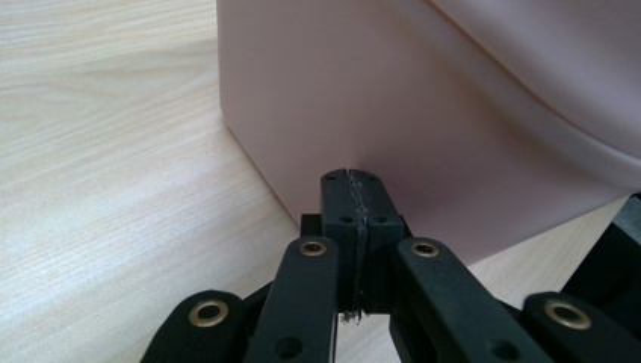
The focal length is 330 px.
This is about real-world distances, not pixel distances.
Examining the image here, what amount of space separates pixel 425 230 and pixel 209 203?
113 millimetres

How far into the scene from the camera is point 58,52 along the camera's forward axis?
0.636 ft

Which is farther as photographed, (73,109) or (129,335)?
(73,109)

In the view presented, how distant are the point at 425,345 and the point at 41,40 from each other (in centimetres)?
25.7

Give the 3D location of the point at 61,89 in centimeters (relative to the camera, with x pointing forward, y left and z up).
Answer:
(18.1, 14.4, 5.1)

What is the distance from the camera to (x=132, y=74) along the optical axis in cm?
19.8

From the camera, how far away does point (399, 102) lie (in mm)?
78

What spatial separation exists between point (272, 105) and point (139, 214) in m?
0.084

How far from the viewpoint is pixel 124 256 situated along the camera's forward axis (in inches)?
5.68

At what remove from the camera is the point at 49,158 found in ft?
0.522

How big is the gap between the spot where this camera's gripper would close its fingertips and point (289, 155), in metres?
0.042

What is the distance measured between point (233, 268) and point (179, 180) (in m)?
0.055

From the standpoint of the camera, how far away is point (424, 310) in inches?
2.39

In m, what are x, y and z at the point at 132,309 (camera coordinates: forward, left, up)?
(0.135, 0.078, -0.053)

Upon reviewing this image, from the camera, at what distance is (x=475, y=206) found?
0.079 metres

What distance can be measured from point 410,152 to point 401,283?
33 millimetres

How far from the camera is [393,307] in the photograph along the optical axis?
0.262 feet

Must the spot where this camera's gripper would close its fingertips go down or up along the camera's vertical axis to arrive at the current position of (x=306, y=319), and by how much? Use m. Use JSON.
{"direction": "down", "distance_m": 0.021}

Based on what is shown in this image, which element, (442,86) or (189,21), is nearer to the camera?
(442,86)

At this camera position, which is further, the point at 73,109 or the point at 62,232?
the point at 73,109

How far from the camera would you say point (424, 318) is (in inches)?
2.39

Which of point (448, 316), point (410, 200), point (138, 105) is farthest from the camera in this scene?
point (138, 105)

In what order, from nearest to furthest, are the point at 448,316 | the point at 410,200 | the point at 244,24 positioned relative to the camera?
the point at 448,316 < the point at 410,200 < the point at 244,24

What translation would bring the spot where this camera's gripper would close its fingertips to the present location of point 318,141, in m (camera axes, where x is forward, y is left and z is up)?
(0.003, 0.011, 0.016)

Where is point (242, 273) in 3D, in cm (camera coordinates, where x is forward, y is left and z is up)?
(15.3, 3.6, -4.3)

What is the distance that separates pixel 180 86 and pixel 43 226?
0.342 feet

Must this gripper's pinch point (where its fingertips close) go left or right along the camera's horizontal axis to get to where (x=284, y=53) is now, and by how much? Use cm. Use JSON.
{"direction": "left", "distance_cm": 2.1}
